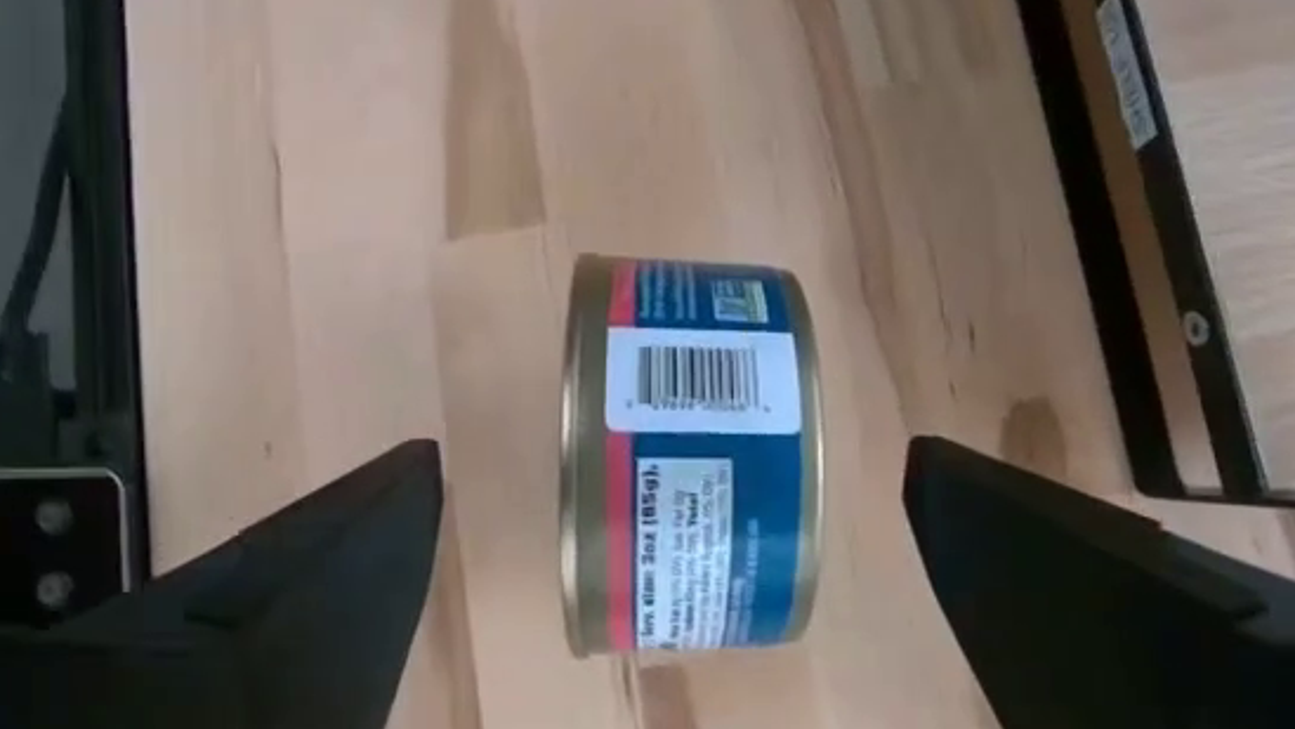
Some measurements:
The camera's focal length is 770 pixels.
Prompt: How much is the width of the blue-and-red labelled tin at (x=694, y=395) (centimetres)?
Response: 4.3 cm.

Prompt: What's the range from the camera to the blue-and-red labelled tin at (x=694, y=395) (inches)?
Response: 5.1 in.

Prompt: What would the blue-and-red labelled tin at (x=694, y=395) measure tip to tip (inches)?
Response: 2.8 in.

